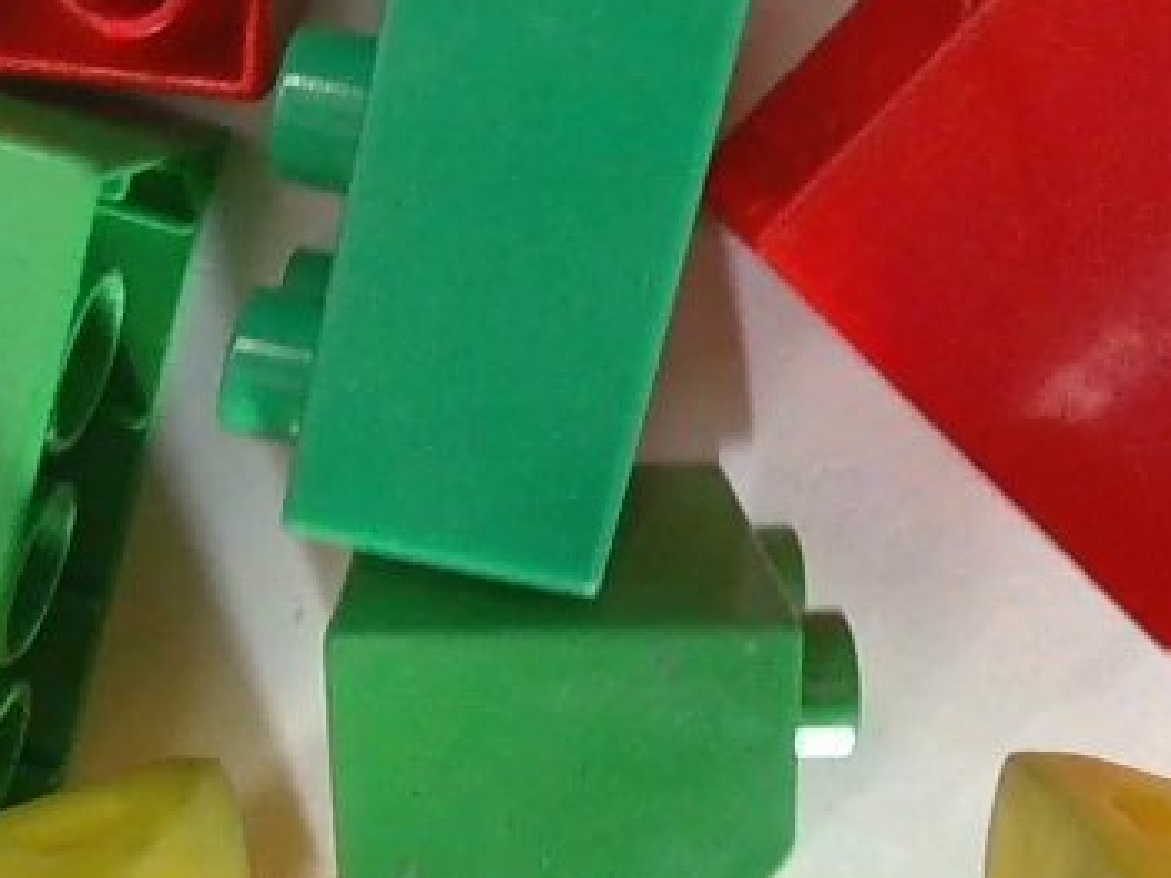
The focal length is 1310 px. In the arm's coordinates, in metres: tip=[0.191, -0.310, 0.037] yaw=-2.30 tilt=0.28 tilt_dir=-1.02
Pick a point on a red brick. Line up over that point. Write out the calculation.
Red brick: pixel (1126, 224)
Spot straight below the gripper: (615, 824)
Offset right in the picture ≈ 0.029 m
Offset up in the picture ≈ 0.043 m
Picture right, in the arm's axes = (cos(yaw), sin(yaw)) = (cos(-2.30), sin(-2.30)) = (-0.666, -0.746)
Picture up, in the arm's axes = (-sin(yaw), cos(yaw)) = (0.746, -0.666)
Move = offset right × picture right + offset up × picture up = 0.029 × (-0.666, -0.746) + 0.043 × (0.746, -0.666) = (0.013, -0.050) m
Target = tip + move = (0.191, -0.310) + (0.013, -0.050) = (0.204, -0.360) m
Length of the move = √(0.013² + (-0.050)²) = 0.052 m
Lined up before moving (within 0.02 m)? 0.052 ≥ 0.02, so no
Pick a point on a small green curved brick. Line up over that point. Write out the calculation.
Small green curved brick: pixel (563, 819)
Spot straight below the gripper: (615, 824)
Offset right in the picture ≈ -0.005 m
Offset up in the picture ≈ 0.008 m
Picture right, in the arm's axes = (cos(yaw), sin(yaw)) = (cos(-2.30), sin(-2.30)) = (-0.666, -0.746)
Picture up, in the arm's axes = (-sin(yaw), cos(yaw)) = (0.746, -0.666)
Move = offset right × picture right + offset up × picture up = -0.005 × (-0.666, -0.746) + 0.008 × (0.746, -0.666) = (0.009, -0.002) m
Target = tip + move = (0.191, -0.310) + (0.009, -0.002) = (0.200, -0.312) m
Length of the move = √(0.009² + (-0.002)²) = 0.009 m
Lined up before moving (within 0.02 m)? 0.009 < 0.02, so yes
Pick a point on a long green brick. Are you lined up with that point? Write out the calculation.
Long green brick: pixel (530, 41)
Spot straight below the gripper: (615, 824)
Offset right in the picture ≈ -0.005 m
Offset up in the picture ≈ 0.055 m
Picture right, in the arm's axes = (cos(yaw), sin(yaw)) = (cos(-2.30), sin(-2.30)) = (-0.666, -0.746)
Picture up, in the arm's axes = (-sin(yaw), cos(yaw)) = (0.746, -0.666)
Move = offset right × picture right + offset up × picture up = -0.005 × (-0.666, -0.746) + 0.055 × (0.746, -0.666) = (0.044, -0.033) m
Target = tip + move = (0.191, -0.310) + (0.044, -0.033) = (0.235, -0.343) m
Length of the move = √(0.044² + (-0.033)²) = 0.055 m
Lined up (within 0.02 m)? 0.055 ≥ 0.02, so no
